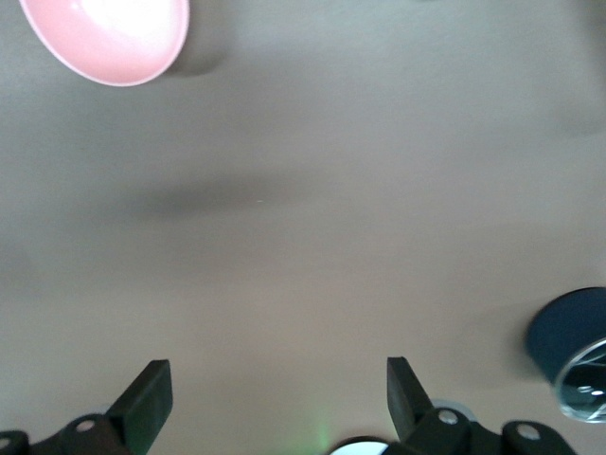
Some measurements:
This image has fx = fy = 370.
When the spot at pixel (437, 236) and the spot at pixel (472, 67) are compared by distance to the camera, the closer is the spot at pixel (472, 67).
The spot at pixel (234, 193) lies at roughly 44 centimeters from the camera.
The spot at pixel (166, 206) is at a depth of 44 centimeters.
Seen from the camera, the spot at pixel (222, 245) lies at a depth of 47 centimeters.
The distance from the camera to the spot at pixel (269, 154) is 41 centimeters.
